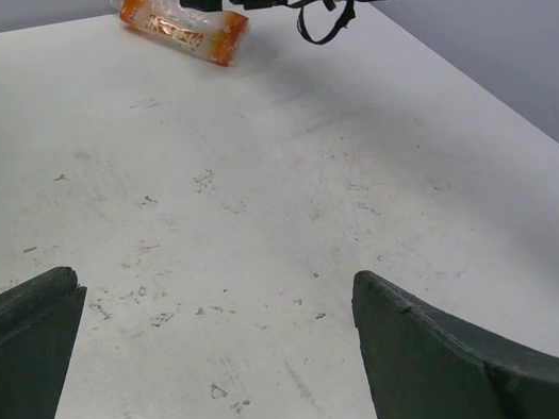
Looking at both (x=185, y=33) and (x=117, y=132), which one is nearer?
(x=117, y=132)

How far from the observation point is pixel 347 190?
1.810ft

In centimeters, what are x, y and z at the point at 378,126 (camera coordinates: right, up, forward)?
(13.2, 11.3, 64.7)

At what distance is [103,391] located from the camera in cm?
34.3

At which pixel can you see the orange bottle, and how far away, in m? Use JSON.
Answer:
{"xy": [183, 24], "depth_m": 0.635}

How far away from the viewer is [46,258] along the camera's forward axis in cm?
40.0

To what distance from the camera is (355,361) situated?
0.416 m

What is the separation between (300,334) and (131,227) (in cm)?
19.4

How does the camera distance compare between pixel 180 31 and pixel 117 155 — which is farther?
pixel 180 31

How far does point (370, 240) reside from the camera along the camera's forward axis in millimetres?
510

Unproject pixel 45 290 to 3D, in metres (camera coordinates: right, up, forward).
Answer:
(-0.062, -0.021, 0.114)

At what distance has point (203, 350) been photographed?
15.20 inches

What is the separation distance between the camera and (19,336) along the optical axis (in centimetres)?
10.0

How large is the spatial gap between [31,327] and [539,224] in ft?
2.022

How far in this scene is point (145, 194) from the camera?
476mm

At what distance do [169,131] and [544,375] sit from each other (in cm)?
51.7

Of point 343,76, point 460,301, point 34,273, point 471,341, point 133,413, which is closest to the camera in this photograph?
point 471,341

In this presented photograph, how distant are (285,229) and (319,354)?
0.456 feet
